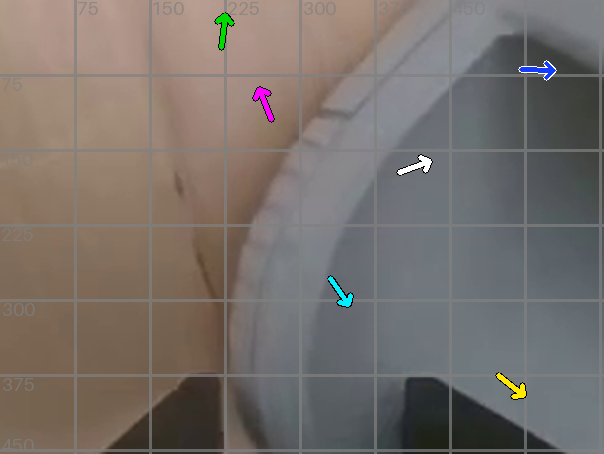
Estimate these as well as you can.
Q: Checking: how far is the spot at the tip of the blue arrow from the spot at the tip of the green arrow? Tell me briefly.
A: That's roughly 1.7 inches.
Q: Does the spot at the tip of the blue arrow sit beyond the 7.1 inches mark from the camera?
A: No.
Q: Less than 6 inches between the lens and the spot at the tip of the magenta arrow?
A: Yes.
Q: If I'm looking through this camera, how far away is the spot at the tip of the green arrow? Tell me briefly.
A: It's 4.2 inches away.
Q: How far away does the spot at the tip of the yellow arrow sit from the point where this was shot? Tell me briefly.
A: About 4.8 inches from the camera.
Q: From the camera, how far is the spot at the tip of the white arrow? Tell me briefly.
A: Maybe 4.3 inches.
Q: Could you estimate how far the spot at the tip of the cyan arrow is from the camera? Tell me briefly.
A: The depth is 4.3 inches.
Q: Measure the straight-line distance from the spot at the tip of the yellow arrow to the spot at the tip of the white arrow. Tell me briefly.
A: The distance is about 1.6 inches.
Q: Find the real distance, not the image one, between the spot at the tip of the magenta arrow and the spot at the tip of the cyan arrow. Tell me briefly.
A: Roughly 1.2 inches in a straight line.
